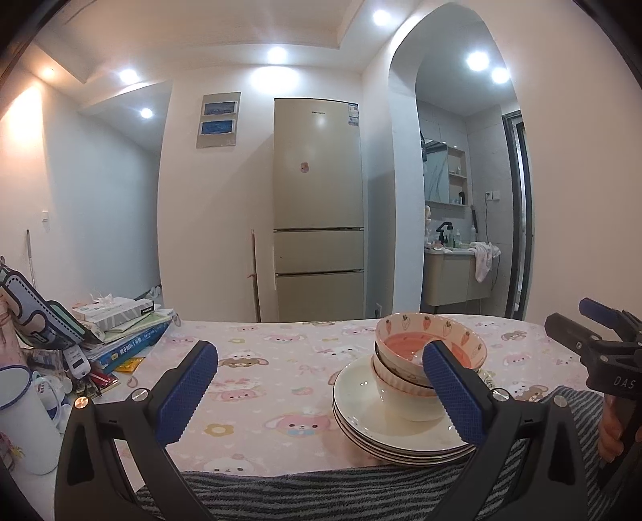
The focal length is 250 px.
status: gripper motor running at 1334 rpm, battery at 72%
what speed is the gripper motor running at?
the gripper motor is running at 1334 rpm.

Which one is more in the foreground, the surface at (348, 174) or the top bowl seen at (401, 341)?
the top bowl seen at (401, 341)

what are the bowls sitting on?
a stack of plates

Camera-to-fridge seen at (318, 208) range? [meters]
1.36 meters

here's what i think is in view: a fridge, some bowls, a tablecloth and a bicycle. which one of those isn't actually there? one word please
bicycle

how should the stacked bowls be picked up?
gently, by the rim

